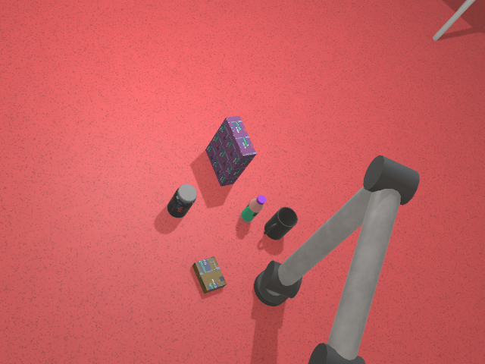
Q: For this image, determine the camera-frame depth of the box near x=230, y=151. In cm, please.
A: 202 cm
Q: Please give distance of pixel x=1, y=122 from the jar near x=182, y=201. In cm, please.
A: 63 cm
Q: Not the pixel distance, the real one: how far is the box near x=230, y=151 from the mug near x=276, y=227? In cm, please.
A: 30 cm
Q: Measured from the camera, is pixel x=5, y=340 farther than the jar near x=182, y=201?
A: no
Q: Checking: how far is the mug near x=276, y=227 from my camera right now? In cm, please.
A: 204 cm
